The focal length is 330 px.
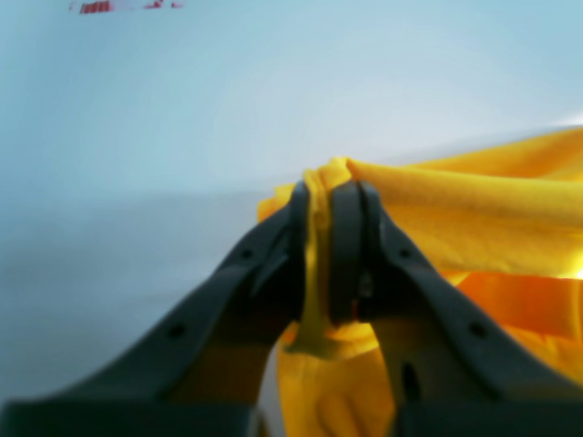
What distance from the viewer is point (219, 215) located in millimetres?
210

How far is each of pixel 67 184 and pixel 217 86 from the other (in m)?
0.121

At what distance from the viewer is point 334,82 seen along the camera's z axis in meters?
0.201

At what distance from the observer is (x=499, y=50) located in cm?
17.9

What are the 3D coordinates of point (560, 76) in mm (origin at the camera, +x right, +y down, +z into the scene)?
(151, -80, 168)

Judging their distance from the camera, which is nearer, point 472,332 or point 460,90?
point 472,332

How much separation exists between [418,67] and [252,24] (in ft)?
0.363

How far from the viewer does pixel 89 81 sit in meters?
0.245

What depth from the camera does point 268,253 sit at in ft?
0.289

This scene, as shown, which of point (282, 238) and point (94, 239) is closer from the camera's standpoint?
point (282, 238)

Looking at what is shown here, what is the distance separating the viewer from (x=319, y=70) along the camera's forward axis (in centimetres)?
20.4

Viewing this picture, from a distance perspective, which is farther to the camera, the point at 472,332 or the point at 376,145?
the point at 376,145

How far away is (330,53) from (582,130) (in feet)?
0.491

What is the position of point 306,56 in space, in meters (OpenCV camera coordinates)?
(0.010, -0.101, 0.208)

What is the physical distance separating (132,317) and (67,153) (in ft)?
0.397

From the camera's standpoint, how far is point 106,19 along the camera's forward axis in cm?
24.7

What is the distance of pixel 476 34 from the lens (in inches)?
7.19
